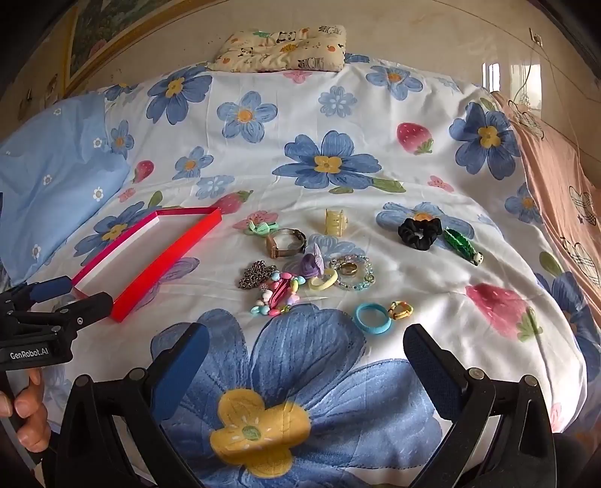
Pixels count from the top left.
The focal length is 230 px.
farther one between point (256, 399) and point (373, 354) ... point (373, 354)
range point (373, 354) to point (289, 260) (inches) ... 6.9
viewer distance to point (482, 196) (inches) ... 19.1
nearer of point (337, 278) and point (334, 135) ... point (337, 278)
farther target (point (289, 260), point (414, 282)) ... point (289, 260)
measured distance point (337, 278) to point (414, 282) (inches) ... 3.7
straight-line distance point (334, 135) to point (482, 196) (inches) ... 18.1
